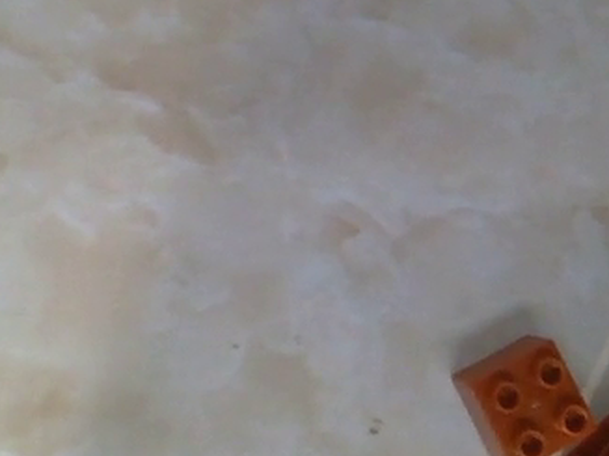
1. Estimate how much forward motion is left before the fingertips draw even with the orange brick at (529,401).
About 4.1 in along the axis.
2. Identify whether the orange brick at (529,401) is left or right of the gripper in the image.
right
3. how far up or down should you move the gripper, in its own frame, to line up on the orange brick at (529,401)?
Shift 3.9 in down.
